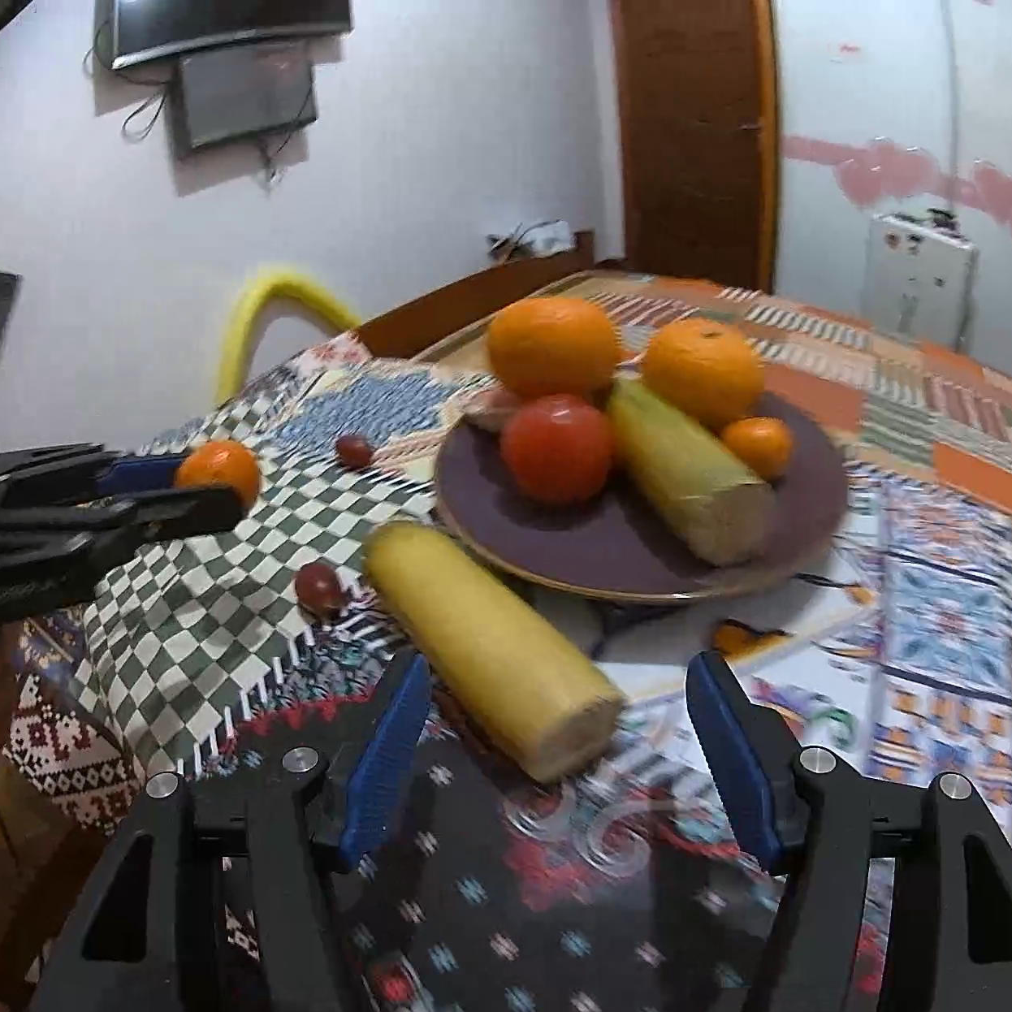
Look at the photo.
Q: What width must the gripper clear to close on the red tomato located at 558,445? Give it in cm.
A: 4.5cm
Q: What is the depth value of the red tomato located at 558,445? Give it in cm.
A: 19.6cm
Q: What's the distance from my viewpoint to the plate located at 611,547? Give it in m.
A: 0.199m
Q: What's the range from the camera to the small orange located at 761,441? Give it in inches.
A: 8.1in
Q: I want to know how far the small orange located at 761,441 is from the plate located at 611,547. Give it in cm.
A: 8.3cm
